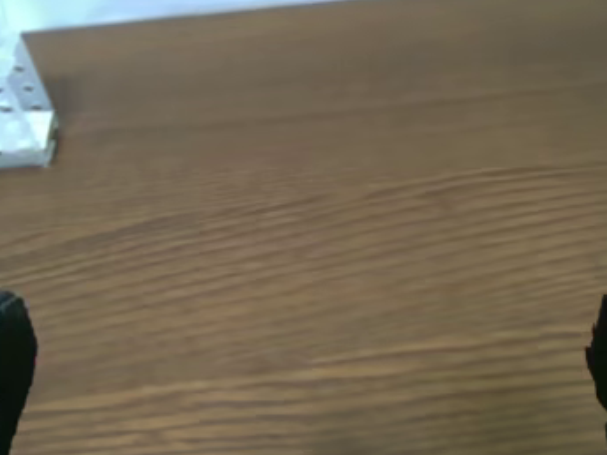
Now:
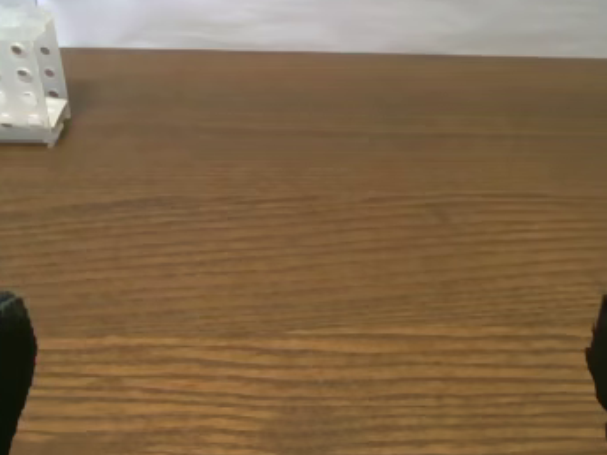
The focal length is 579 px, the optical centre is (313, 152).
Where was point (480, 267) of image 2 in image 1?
[485, 263]
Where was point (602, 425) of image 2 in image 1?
[603, 427]
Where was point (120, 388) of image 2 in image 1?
[163, 442]
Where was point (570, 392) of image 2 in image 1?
[574, 395]
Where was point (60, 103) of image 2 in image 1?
[46, 117]
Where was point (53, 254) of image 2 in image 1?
[73, 300]
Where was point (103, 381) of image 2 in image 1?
[145, 437]
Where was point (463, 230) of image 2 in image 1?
[466, 220]
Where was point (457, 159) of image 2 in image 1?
[456, 131]
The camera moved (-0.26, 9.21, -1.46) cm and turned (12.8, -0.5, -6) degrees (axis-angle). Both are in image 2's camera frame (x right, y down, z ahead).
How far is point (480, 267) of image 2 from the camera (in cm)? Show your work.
Same point in image 1: (485, 263)
Lens distortion: small
Corrected for the turn = (485, 263) rotated by (-12.8, 0.5, 6) degrees = (483, 426)
Disparity in y = 426 - 267 = 159 px
Pixels from centre = 426 - 152 = 274 px
Depth = (focal length * move down - pixels from centre * move ahead) / disparity = (579 * 9.21 - 274 * (-1.46)) / 159 = (5332.59 - (-400.04)) / 159 = 5732.63 / 159 = 36.1 cm
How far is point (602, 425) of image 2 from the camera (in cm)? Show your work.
Same point in image 1: (603, 427)
Lens distortion: small
Corrected for the turn = (603, 427) rotated by (-12.8, 0.5, 6) degrees = (613, 646)
Disparity in y = 646 - 425 = 221 px
Pixels from centre = 646 - 152 = 494 px
Depth = (focal length * move down - pixels from centre * move ahead) / disparity = (579 * 9.21 - 494 * (-1.46)) / 221 = (5332.59 - (-721.24)) / 221 = 6053.83 / 221 = 27.4 cm
